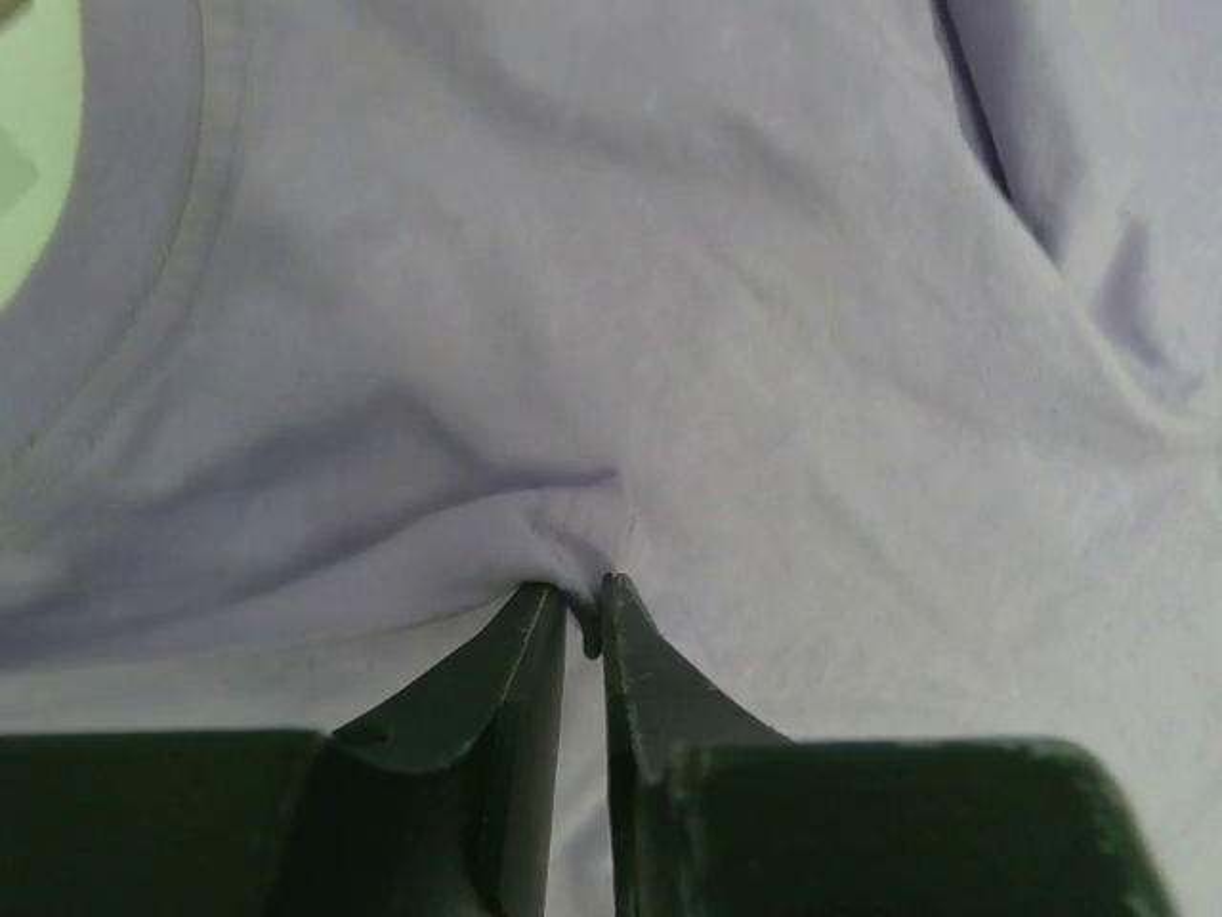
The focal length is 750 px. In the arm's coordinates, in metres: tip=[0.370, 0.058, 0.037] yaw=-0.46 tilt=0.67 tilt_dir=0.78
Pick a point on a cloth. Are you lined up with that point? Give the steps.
Cloth: at (566, 291)
Going straight down, the gripper lands at: (560, 549)
Gap right in the picture ≈ 0.002 m
Gap up in the picture ≈ 0.058 m
Picture right, in the arm's axes = (cos(yaw), sin(yaw)) = (cos(-0.46), sin(-0.46)) = (0.896, -0.444)
Picture up, in the arm's axes = (-sin(yaw), cos(yaw)) = (0.444, 0.896)
Move = gap right × picture right + gap up × picture up = 0.002 × (0.896, -0.444) + 0.058 × (0.444, 0.896) = (0.028, 0.051) m
Goal = tip + move = (0.370, 0.058) + (0.028, 0.051) = (0.398, 0.109) m
Length of the move = √(0.028² + 0.051²) = 0.058 m
Lined up (within 0.02 m)? 0.058 ≥ 0.02, so no
